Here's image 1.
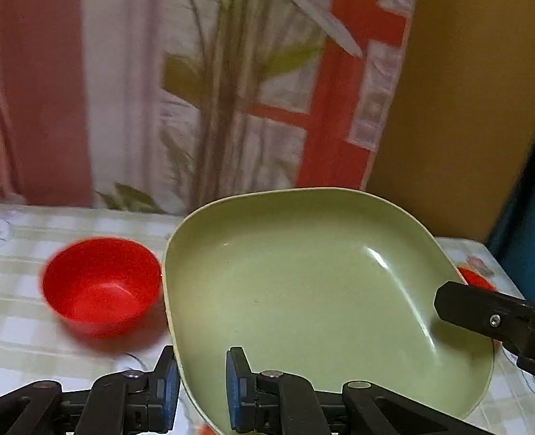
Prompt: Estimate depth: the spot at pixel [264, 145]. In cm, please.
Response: 51.2

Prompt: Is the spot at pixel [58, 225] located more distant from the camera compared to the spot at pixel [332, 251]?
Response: yes

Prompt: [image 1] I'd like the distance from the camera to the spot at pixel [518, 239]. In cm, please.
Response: 61.4

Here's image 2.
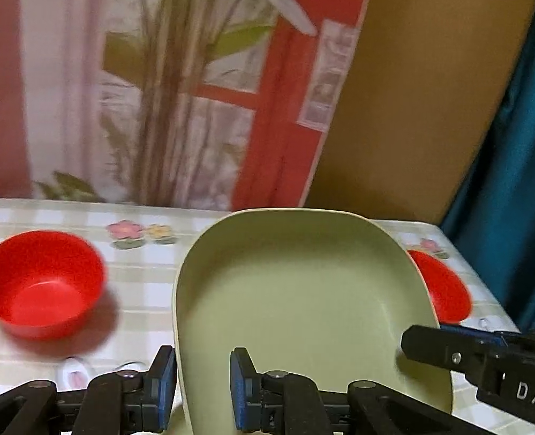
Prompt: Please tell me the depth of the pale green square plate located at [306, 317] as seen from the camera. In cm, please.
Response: 19.9

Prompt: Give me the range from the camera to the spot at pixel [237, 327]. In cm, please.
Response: 18.2

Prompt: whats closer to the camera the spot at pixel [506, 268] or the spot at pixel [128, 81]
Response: spot at pixel [128, 81]

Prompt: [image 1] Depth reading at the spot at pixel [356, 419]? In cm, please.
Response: 8.1

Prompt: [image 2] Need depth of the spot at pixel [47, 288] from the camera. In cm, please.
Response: 31.8

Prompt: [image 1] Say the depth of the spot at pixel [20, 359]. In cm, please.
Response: 28.2

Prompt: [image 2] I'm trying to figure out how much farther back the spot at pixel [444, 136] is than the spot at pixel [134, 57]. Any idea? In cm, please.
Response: 18.4

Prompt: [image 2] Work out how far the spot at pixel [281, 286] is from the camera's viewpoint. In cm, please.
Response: 20.6

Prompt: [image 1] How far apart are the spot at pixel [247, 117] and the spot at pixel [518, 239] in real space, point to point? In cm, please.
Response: 51.1

